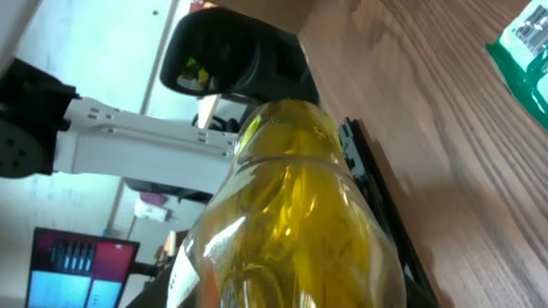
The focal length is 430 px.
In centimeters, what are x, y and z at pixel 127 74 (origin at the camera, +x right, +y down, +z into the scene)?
(-97.1, -53.0, 284.3)

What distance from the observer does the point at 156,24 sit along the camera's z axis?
104.05 inches

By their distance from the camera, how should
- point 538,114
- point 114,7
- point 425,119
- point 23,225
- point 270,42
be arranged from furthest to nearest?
point 23,225, point 114,7, point 270,42, point 425,119, point 538,114

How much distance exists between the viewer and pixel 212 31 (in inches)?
62.80

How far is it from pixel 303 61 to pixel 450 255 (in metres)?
1.38

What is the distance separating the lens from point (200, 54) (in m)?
1.70

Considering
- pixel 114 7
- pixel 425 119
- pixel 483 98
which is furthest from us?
pixel 114 7

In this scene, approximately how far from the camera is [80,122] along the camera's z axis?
15.34 inches

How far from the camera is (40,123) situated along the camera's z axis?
1.210 ft

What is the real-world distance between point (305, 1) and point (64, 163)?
0.68m

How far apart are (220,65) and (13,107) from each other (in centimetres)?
142.9

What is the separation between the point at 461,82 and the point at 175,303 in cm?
43.0

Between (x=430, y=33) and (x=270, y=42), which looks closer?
(x=430, y=33)

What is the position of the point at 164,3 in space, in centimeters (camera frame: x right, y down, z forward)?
(-66.4, -91.9, 256.3)

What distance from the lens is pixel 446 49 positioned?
1.544 ft

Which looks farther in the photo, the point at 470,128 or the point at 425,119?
the point at 425,119

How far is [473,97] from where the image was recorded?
1.376ft

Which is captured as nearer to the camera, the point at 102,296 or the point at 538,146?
the point at 538,146

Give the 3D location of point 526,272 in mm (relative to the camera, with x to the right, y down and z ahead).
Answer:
(194, 92, 331)

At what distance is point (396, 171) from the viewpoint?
51.3 cm

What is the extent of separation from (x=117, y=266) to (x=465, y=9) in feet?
4.69

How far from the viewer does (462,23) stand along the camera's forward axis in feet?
1.49

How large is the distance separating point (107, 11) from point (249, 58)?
1.32 metres
